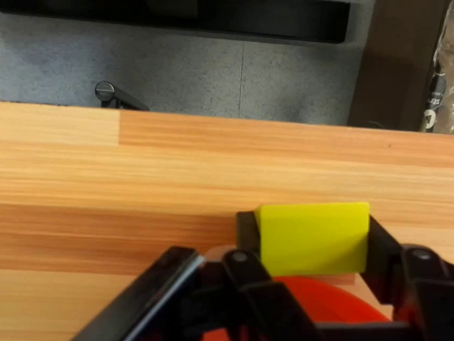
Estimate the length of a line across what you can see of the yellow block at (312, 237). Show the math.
Physical span ≈ 2.8 cm
Edges: (312, 204), (314, 275)
Span in pixels = √((314 - 312)² + (275 - 204)²) = 71 px
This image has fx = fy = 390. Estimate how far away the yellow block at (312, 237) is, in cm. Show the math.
Depth = focal length · physical span / span in pixels = 390 · 2.8 / 71 = 15.4 cm
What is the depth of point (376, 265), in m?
0.15
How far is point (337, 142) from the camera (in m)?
0.19
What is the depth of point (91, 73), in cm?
71.0
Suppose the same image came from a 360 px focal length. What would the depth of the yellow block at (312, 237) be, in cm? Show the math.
Depth = focal length · physical span / span in pixels = 360 · 2.8 / 71 = 14.2 cm
